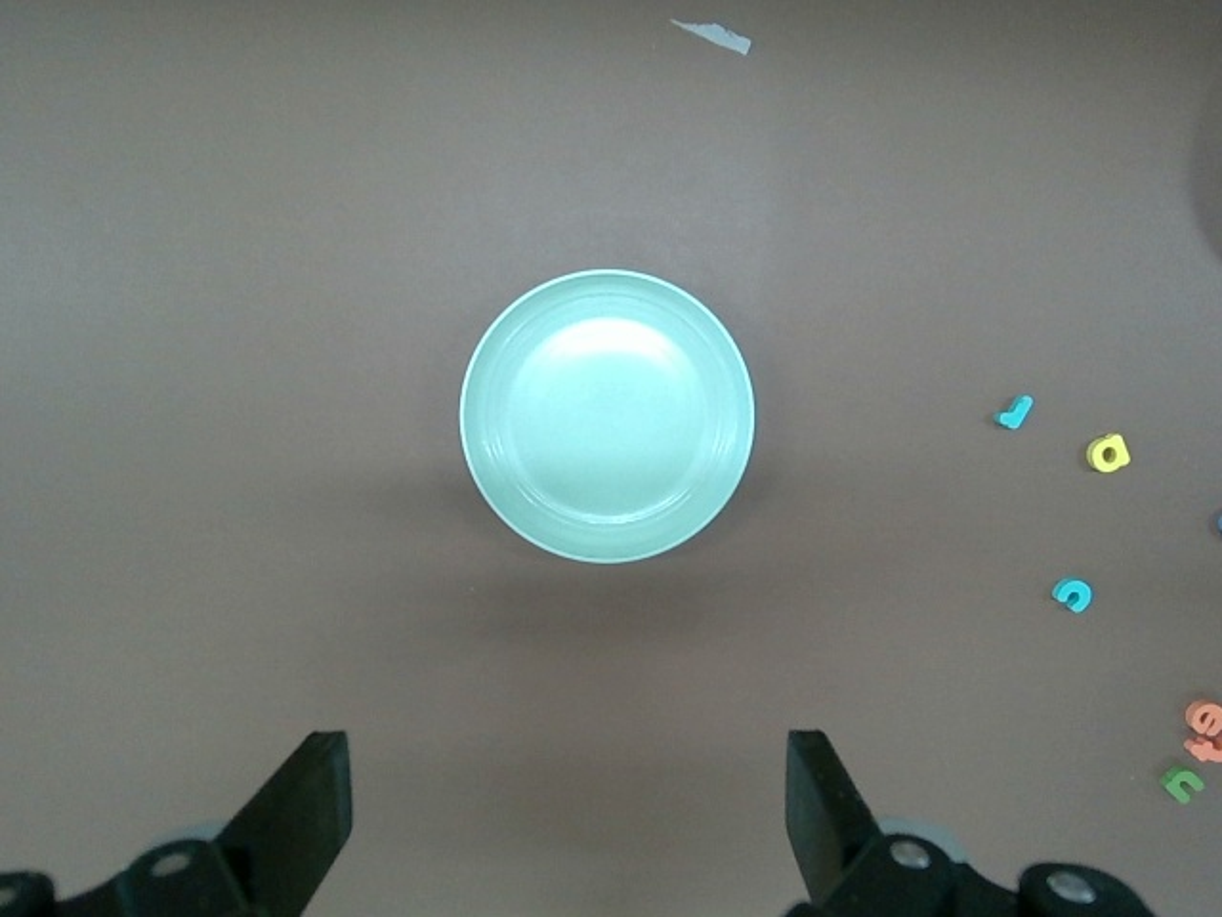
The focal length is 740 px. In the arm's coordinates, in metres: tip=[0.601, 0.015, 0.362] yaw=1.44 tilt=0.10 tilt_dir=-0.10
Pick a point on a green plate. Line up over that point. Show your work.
Green plate: pixel (608, 409)
Spot straight below the gripper: (600, 461)
Error right in the picture ≈ 0.006 m
Error up in the picture ≈ 0.036 m
Picture right, in the arm's axes = (cos(yaw), sin(yaw)) = (cos(1.44), sin(1.44)) = (0.130, 0.991)
Picture up, in the arm's axes = (-sin(yaw), cos(yaw)) = (-0.991, 0.130)
Move = error right * picture right + error up * picture up = 0.006 * (0.130, 0.991) + 0.036 * (-0.991, 0.130) = (-0.035, 0.011) m
New position = tip + move = (0.601, 0.015) + (-0.035, 0.011) = (0.566, 0.026) m
Length of the move = sqrt((-0.035)^2 + 0.011^2) = 0.037 m
Lined up already (within 0.02 m)? 0.037 >= 0.02, so no
